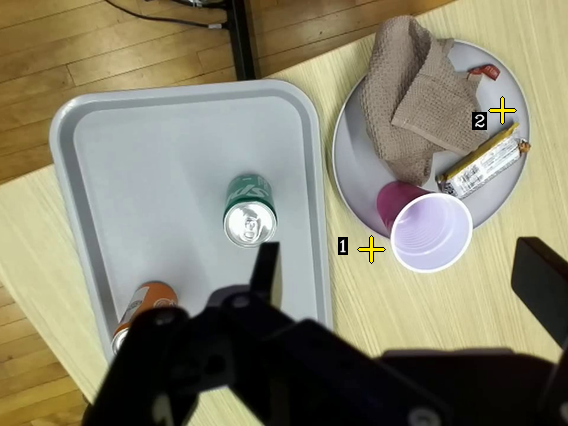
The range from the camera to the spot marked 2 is 53.6 cm.
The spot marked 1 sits 59.3 cm from the camera.
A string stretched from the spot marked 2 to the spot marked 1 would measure 24.9 cm.
